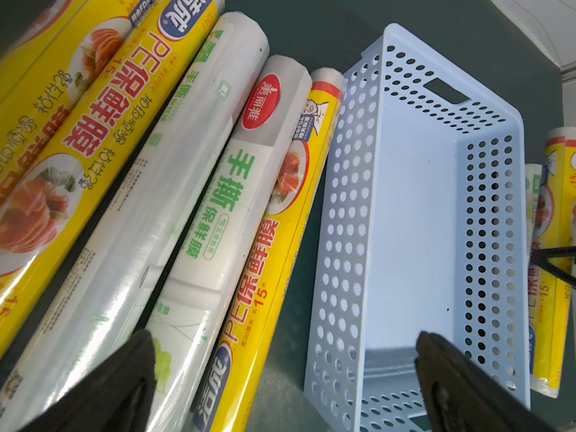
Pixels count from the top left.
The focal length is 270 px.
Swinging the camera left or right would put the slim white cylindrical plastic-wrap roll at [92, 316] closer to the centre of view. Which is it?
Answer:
left
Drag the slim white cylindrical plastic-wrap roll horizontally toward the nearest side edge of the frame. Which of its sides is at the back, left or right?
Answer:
right
